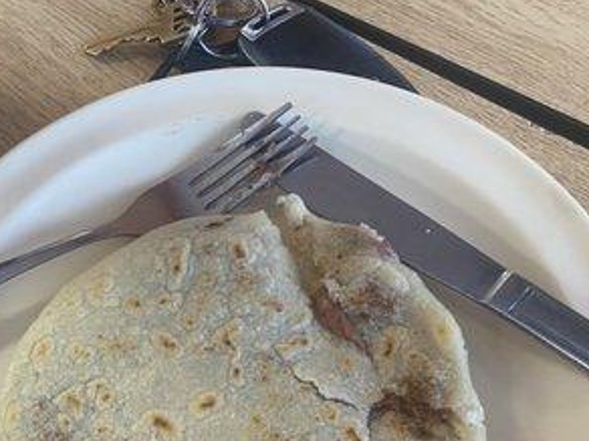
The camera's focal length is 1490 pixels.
distance from camera to the metal fork?
About 49.7 centimeters.
